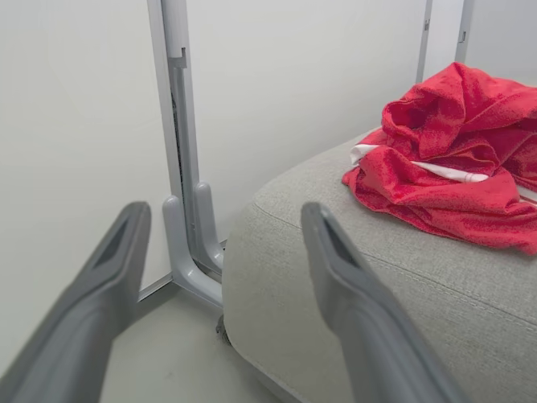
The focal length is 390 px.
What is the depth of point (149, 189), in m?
0.708
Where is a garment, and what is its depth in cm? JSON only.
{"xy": [454, 170], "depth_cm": 38.3}
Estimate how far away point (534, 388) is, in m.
0.286
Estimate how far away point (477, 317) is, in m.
0.318
